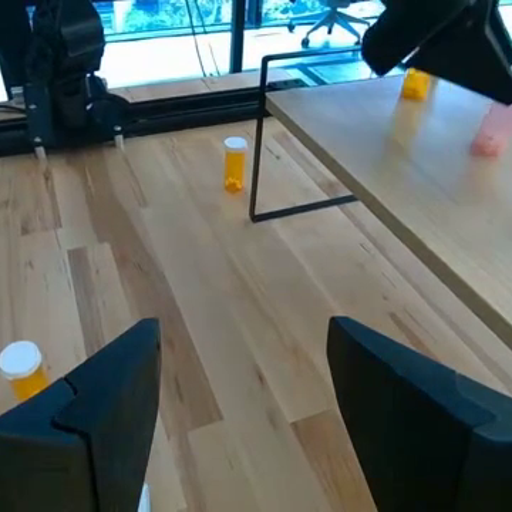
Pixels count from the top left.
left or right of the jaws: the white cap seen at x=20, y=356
left

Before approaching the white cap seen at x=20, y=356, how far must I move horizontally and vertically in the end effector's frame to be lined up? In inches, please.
5.3 left and 4.4 down

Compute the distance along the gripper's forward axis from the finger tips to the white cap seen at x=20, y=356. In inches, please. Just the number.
6.5

